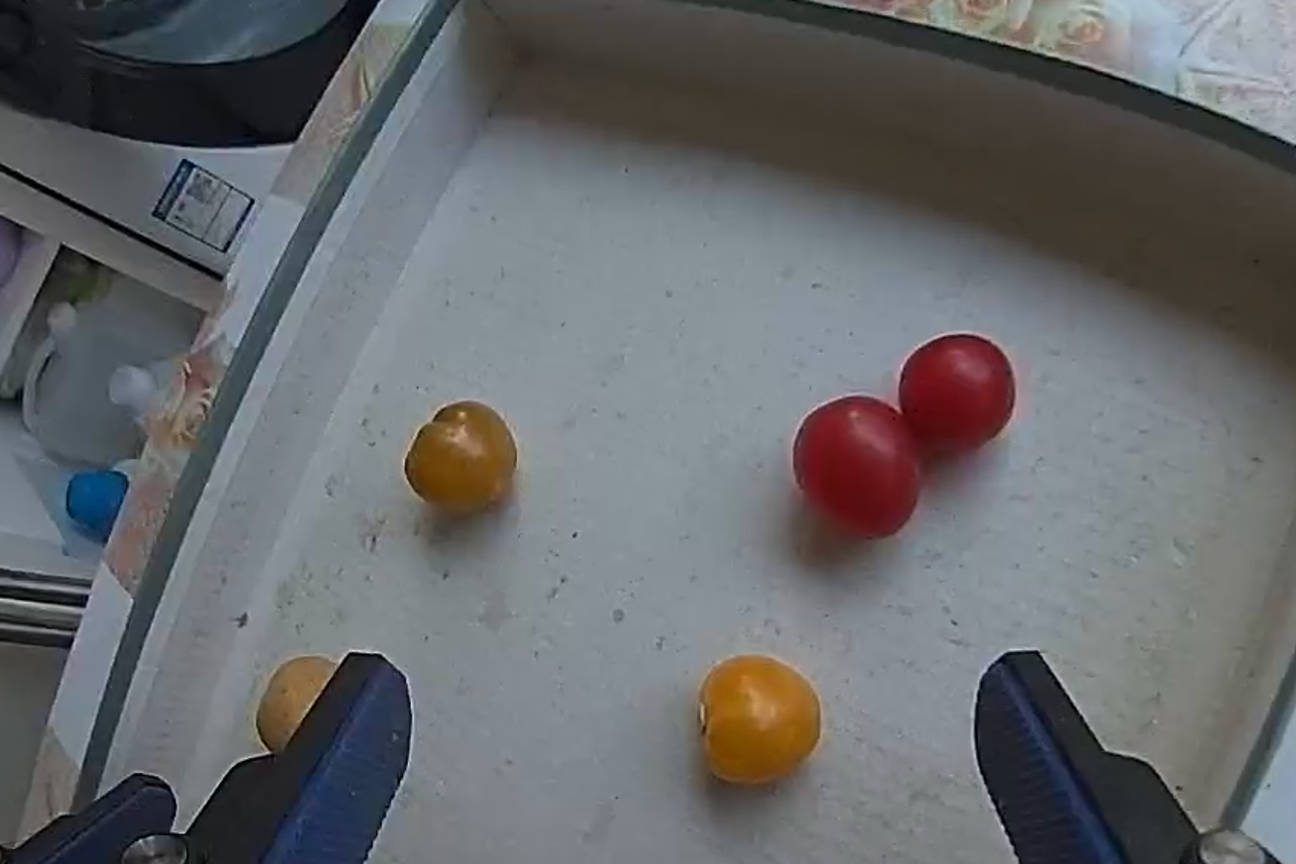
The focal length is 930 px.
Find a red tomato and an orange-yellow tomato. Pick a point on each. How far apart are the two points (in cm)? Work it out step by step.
Red tomato: pixel (860, 469), depth ≈ 14.8 cm
Orange-yellow tomato: pixel (758, 716), depth ≈ 14.5 cm
Gap across the image ≈ 4.3 cm
Depth gap = 14.8 − 14.5 = 0.3 cm
Distance = √(gap across the image² + depth gap²) = √(4.3² + 0.3²) = 4.3 cm
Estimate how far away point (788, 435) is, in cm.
17.4
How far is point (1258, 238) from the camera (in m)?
0.142
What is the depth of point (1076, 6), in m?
0.176
